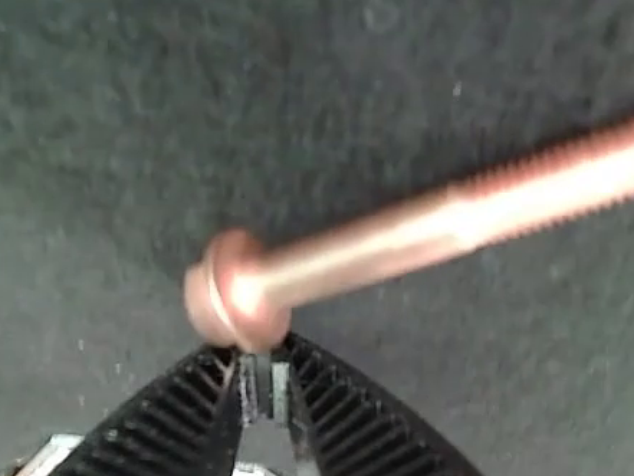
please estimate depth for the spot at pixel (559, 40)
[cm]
~7.1 cm
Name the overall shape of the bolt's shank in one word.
Cylindrical
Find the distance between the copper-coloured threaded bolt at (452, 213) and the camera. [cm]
~7.7 cm
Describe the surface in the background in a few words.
A dark grey, mottled surface
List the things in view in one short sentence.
A copper-coloured bolt and the black ribbed fingers of a gripper are in view.
